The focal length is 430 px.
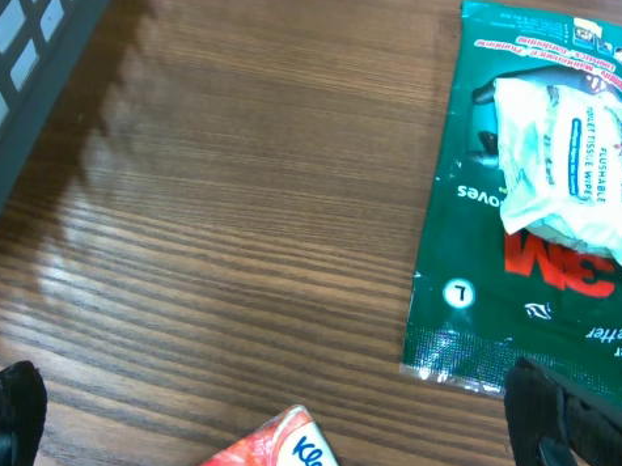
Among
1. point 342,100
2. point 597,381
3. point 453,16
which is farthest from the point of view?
point 453,16

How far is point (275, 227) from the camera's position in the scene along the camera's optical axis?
23.6cm

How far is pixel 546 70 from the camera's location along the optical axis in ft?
0.970

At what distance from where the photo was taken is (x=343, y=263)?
23.1cm

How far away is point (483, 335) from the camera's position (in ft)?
0.703

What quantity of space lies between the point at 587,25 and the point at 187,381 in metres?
0.365

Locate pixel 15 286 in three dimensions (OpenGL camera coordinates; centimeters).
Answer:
(-14.7, -2.6, -20.1)

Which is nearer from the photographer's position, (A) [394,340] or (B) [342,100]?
(A) [394,340]

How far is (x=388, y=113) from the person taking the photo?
28.8 cm

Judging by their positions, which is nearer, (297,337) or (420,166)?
(297,337)

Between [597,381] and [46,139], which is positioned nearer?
[597,381]

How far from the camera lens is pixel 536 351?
0.694 ft

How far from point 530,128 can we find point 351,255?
12.3 cm

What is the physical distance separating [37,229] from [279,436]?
0.163 meters

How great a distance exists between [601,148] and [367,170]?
12.2 centimetres

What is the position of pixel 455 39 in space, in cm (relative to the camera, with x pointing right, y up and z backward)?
(11.1, 15.0, -33.5)

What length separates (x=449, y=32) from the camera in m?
0.338

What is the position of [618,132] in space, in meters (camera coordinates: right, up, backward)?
(0.164, 0.053, -0.235)

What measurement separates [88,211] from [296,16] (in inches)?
8.41

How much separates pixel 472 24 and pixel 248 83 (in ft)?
0.568

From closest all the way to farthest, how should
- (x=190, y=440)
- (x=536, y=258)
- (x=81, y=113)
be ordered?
(x=190, y=440) < (x=536, y=258) < (x=81, y=113)

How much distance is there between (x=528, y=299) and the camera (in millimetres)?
222

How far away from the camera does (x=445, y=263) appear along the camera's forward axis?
0.756 feet
